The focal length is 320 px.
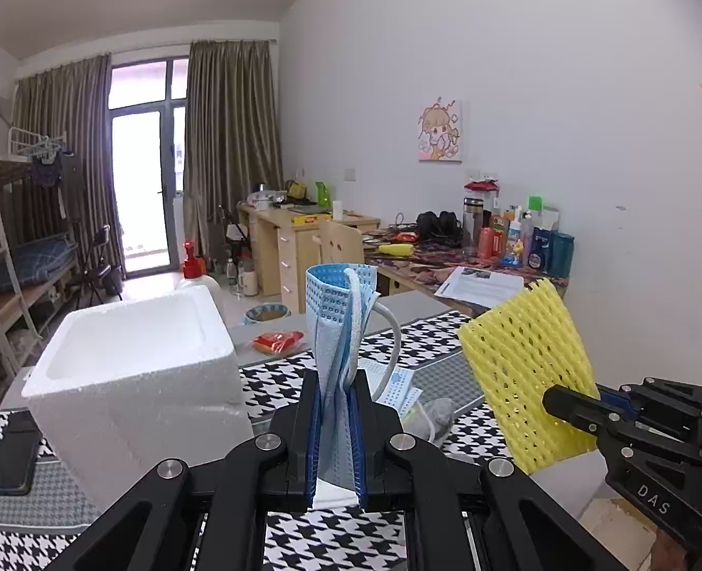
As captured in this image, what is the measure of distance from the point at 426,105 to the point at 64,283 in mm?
3425

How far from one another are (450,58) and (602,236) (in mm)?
1049

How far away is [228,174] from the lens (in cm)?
329.0

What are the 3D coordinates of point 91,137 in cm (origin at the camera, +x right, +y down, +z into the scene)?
(-279.3, -166.4, 236.3)

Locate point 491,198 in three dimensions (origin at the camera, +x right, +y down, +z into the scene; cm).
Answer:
(56.7, -35.0, 117.7)

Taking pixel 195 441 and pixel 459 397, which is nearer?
pixel 195 441

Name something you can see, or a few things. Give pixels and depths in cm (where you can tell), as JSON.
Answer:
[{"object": "flat yellow mesh", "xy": [524, 366]}, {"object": "black phone", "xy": [16, 452]}, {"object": "open white foam box", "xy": [133, 351], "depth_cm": 29.9}, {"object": "red packet", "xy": [275, 341], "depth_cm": 50.6}, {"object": "blue face mask", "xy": [339, 319], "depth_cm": 10.0}]

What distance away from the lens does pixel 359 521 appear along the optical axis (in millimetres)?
234

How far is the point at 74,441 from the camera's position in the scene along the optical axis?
0.150 meters

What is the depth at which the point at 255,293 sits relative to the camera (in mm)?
2712

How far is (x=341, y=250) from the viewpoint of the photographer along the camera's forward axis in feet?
3.818

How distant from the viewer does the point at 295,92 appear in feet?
9.399

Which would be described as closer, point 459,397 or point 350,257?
point 459,397

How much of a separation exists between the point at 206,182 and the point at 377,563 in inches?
144.92

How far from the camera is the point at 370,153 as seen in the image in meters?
1.953

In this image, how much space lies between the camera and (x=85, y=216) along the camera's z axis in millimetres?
2566

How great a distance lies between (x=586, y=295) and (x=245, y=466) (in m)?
1.212
